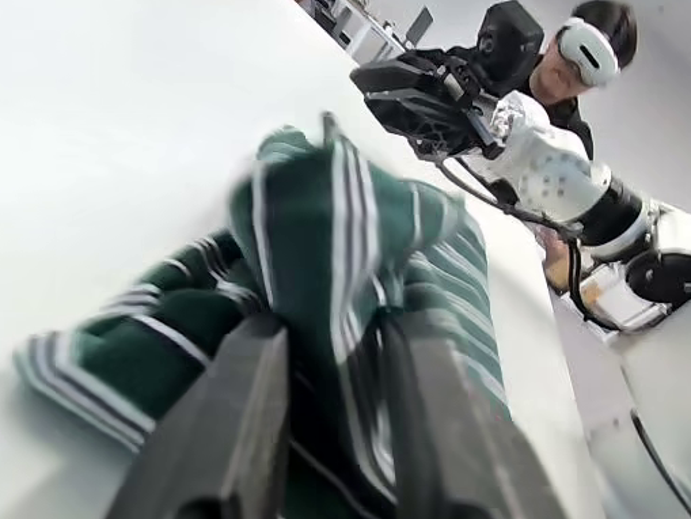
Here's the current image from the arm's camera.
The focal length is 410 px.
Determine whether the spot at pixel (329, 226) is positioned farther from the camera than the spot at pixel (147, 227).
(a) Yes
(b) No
b
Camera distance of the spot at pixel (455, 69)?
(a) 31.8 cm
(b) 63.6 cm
a
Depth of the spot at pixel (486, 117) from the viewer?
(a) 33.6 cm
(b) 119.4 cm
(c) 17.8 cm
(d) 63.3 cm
a
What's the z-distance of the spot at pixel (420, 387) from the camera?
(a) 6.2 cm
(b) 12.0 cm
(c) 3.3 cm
a
